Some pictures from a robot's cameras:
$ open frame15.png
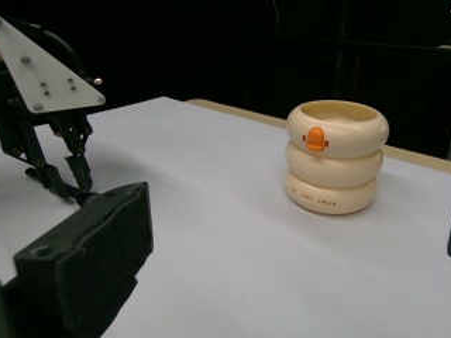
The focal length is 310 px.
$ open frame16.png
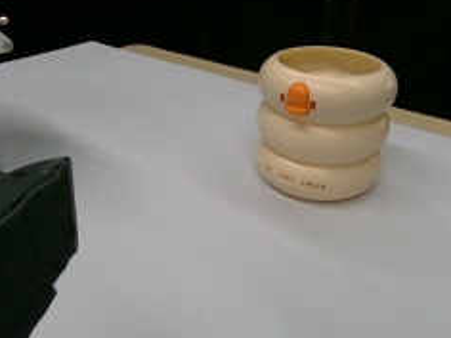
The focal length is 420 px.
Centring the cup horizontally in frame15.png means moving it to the left.
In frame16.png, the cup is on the right.
